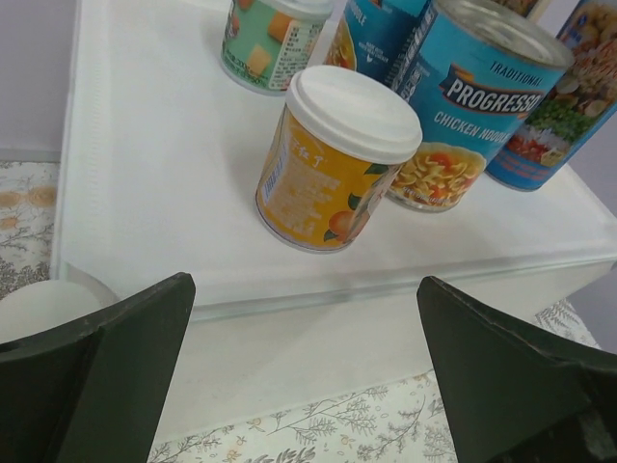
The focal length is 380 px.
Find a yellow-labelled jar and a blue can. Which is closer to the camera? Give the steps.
Yellow-labelled jar: pixel (348, 134), depth: about 15.2 cm
Blue can: pixel (478, 68), depth: about 18.7 cm
Comparison: 15.2 < 18.7
Answer: yellow-labelled jar
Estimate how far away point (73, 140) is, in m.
0.18
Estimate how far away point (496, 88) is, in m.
0.19
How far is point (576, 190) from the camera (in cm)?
33.0
